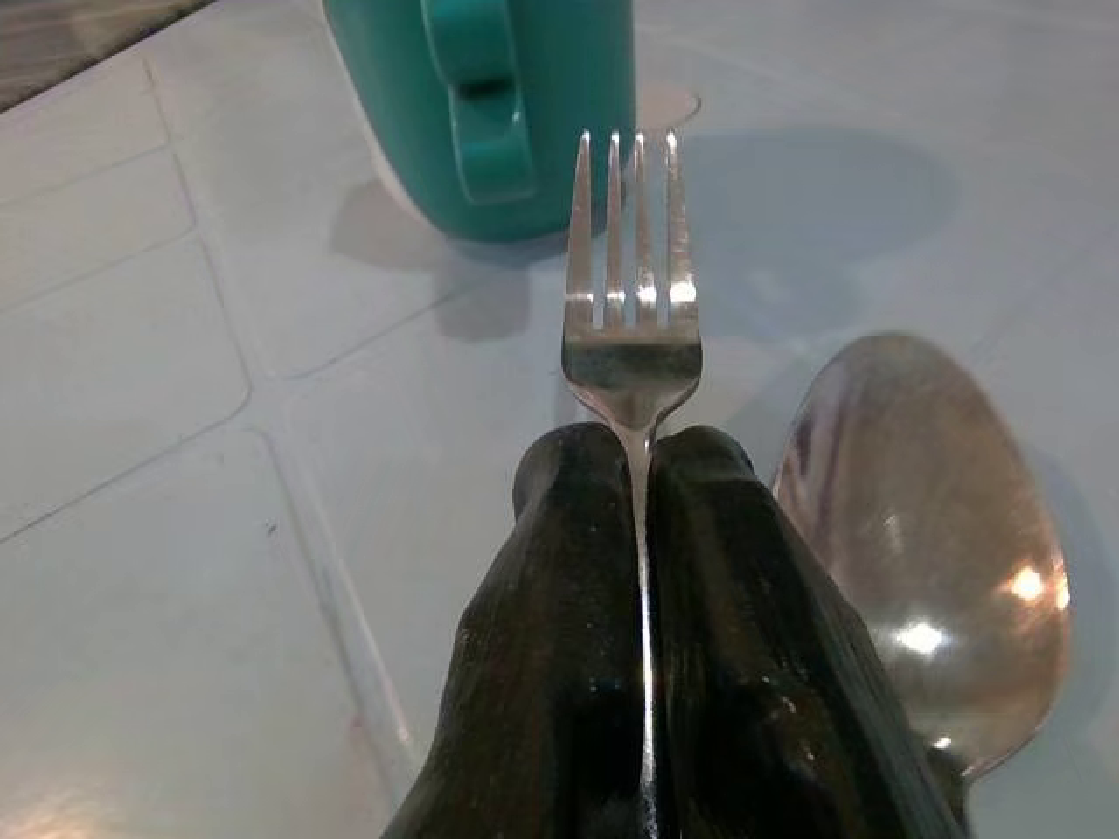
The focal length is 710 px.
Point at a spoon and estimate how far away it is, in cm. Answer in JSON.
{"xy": [918, 526], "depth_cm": 9.6}
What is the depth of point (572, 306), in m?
0.131
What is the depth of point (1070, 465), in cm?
11.9
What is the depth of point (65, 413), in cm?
16.9
